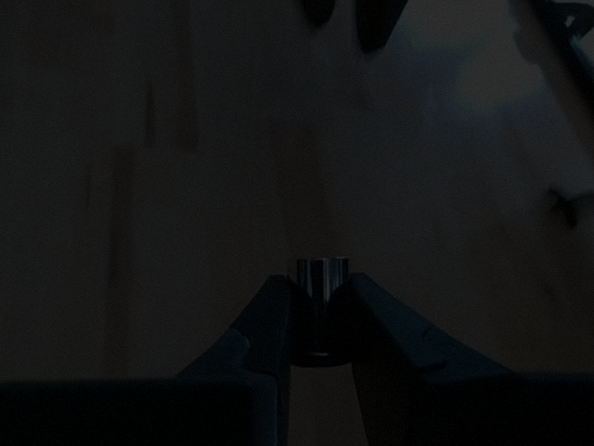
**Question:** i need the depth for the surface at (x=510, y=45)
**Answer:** Looks like 449 millimetres.

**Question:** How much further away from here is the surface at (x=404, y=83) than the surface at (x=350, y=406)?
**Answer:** The surface at (x=404, y=83) is farther by 138 millimetres.

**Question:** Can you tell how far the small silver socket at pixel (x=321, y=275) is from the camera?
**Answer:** I'd say 96 millimetres.

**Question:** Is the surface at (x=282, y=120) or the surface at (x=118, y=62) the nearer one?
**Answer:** Pretty sure it's the surface at (x=118, y=62).

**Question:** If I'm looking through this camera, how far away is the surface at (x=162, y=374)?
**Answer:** I'd say 160 millimetres.

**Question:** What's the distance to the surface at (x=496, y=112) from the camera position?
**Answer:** The depth is 369 millimetres.

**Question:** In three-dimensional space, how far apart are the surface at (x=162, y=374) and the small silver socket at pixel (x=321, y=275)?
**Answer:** Around 100 millimetres, point to point.

